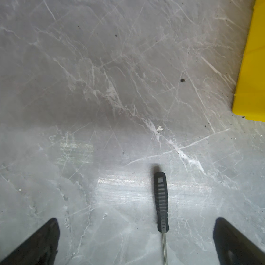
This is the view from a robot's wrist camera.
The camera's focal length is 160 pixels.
So is the screwdriver at x=162, y=201 left of the fingers, or right of them?
right
